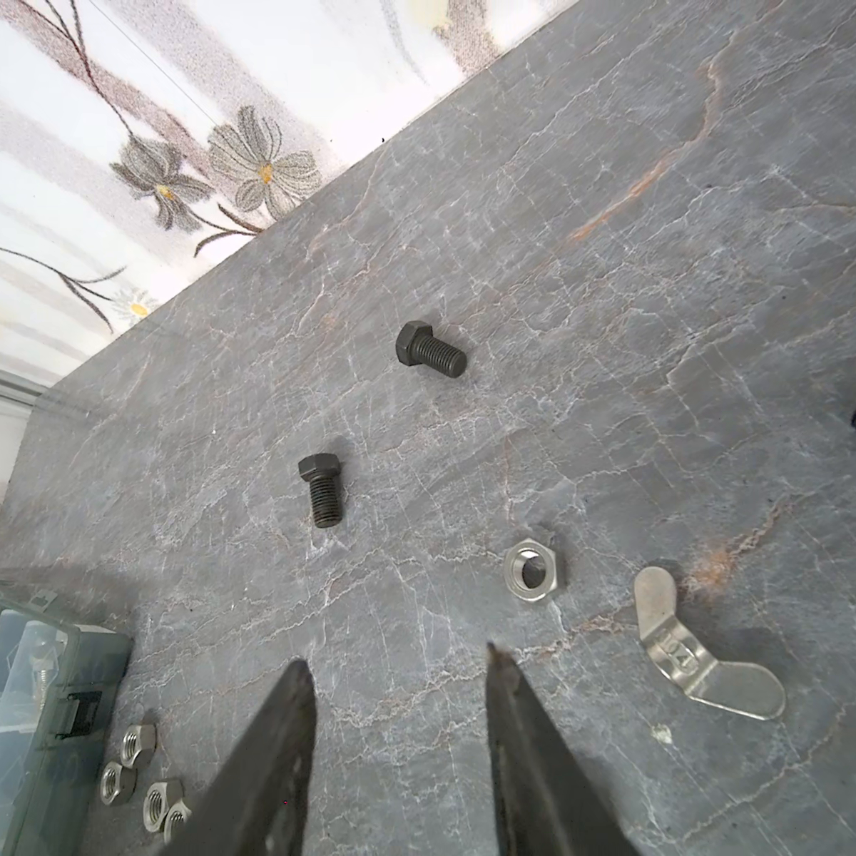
Q: Is the gripper's left side, from the camera's view, the side facing the hex nut seen at (x=139, y=738)?
A: yes
Q: To grab the hex nut seen at (x=139, y=738), should the gripper head right or left in the camera's view?
A: left
Q: With zero at the image's left edge, would a horizontal ruler reading at the black screw seen at (x=419, y=346) exceed one at the large silver nut seen at (x=120, y=777)?
A: yes
Q: Which way should the dark grey plastic organiser tray seen at (x=1, y=780) slide to reach the farther side edge of the photo, right or left?
A: right
Q: Moving rightward in the image from the black screw seen at (x=419, y=346), is the gripper heading away from or toward the large silver nut seen at (x=120, y=777)?
A: away from
